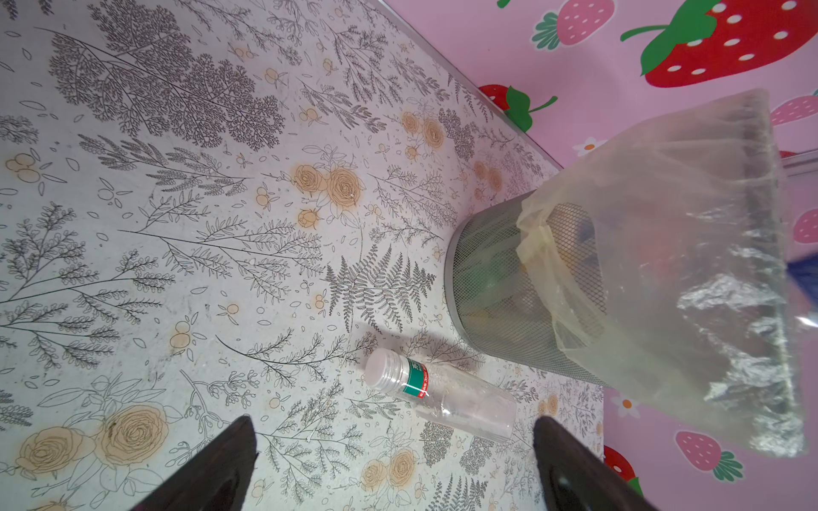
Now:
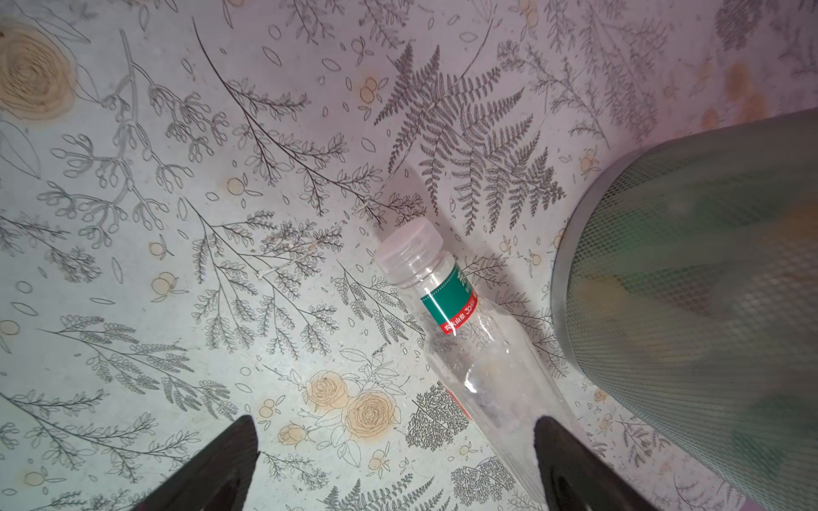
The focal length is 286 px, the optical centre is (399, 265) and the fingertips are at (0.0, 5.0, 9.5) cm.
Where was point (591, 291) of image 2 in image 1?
[472, 320]
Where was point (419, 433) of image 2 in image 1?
[432, 454]
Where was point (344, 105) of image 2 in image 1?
[311, 318]
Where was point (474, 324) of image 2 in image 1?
[431, 381]
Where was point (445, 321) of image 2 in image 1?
[420, 391]
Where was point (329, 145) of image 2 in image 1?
[312, 343]
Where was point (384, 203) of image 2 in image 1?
[353, 349]
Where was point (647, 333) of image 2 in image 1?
[503, 332]
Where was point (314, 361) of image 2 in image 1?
[358, 463]
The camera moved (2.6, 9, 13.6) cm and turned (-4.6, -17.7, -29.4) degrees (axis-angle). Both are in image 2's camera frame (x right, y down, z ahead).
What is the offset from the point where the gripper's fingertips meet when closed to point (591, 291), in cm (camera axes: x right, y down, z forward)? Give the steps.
Match in image 1: (472, 320)
Lens distortion: small
Corrected for the turn = (472, 320) rotated by (4.6, 17.7, 29.4) degrees = (534, 358)
Shift in y = 358 - 291 = 67 px
Pixels from centre = 358 - 265 = 93 px
Depth = (focal length · move down - pixels from centre · move ahead) / shift = (286 · 9 - 93 · 13.6) / 67 = (2574 - 1264.8) / 67 = 1309.2 / 67 = 19.5 cm
Right of the camera ≈ 13.1 cm
Down from the camera ≈ 1.6 cm
From the fingertips = (right, down, depth) - fingertips = (13.1, 1.6, 19.5) - (0.0, 5.0, 9.5) = (13.1, -3.4, 10.0) cm
Between the fingers? no
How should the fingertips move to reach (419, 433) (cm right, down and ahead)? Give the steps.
Match in image 1: (432, 454)
Lens distortion: small
Corrected for the turn = (432, 454) rotated by (4.6, 17.7, 29.4) degrees = (426, 442)
Shift in y = 442 - 433 = 9 px, too small to triangulate
Depth by eye ≈ 23.7 cm
Right of the camera ≈ 1.7 cm
Down from the camera ≈ 13.0 cm
From the fingertips = (right, down, depth) - fingertips = (1.7, 13.0, 23.7) - (0.0, 5.0, 9.5) = (1.7, 8.0, 14.2) cm
Between the fingers? no
